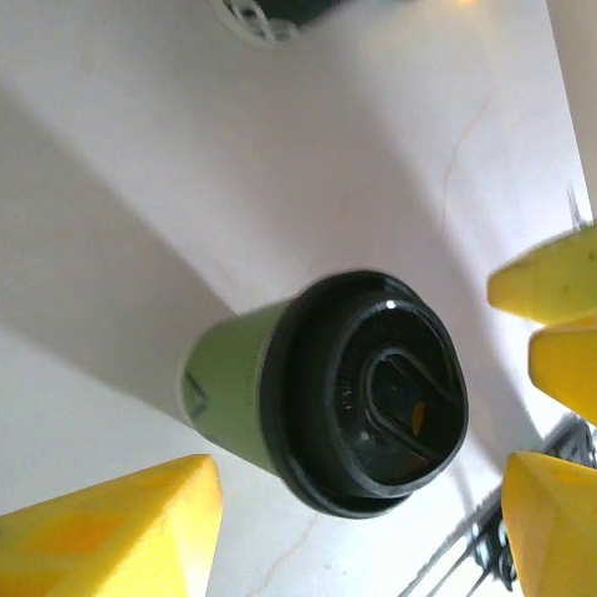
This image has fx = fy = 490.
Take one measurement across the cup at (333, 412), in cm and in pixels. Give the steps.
Actual size ≈ 8.0 cm
Edge pixels: (286, 301), (377, 514)
Size in the image = sqrt((377 - 286)^2 + (514 - 301)^2) = 232 px
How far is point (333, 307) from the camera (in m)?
0.164
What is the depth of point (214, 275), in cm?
25.8
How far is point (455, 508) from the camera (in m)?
0.377
